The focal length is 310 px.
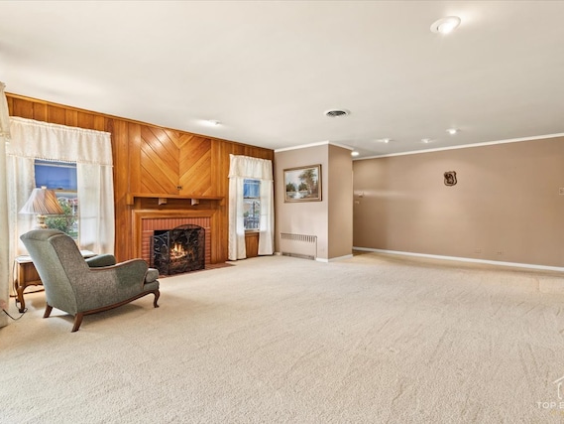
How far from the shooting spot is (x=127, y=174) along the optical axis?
5.20m

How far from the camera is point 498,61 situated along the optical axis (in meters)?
2.90

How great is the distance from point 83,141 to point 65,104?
52 cm

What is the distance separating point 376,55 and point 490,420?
9.40ft

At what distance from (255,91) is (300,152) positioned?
11.0 feet

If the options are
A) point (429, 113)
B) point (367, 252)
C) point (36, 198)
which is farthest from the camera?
point (367, 252)

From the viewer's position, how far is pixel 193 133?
6.06 meters

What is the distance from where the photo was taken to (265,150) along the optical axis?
7.47m

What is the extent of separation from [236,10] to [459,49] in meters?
1.95

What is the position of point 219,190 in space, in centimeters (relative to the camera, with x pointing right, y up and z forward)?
(-128, 45, 654)

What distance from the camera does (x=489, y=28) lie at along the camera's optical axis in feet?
7.81

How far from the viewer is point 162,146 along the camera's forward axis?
565 cm

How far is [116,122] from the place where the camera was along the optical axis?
5.09 metres

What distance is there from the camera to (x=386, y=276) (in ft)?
17.0

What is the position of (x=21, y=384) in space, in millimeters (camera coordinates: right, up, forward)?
(-1687, -1119, 2102)

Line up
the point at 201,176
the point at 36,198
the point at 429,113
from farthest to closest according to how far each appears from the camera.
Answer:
the point at 201,176 > the point at 429,113 > the point at 36,198

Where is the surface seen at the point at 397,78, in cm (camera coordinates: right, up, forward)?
(127, 145, 338)

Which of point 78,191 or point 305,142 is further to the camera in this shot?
point 305,142

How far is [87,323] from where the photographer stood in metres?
3.17

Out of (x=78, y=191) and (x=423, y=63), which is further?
(x=78, y=191)

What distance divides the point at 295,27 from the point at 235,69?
0.96 meters

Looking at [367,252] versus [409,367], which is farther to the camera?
[367,252]

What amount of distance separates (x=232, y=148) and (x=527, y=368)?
19.6 feet
